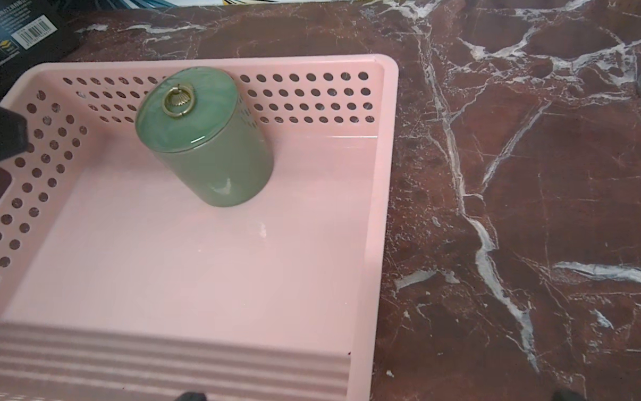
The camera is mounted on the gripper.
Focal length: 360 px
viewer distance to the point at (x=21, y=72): 20.1in.
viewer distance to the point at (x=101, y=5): 23.9in.
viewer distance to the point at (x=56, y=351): 12.5in.
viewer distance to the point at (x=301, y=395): 9.9in.
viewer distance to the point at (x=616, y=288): 9.0in.
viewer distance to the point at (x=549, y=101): 12.6in.
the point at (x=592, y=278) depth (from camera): 9.3in.
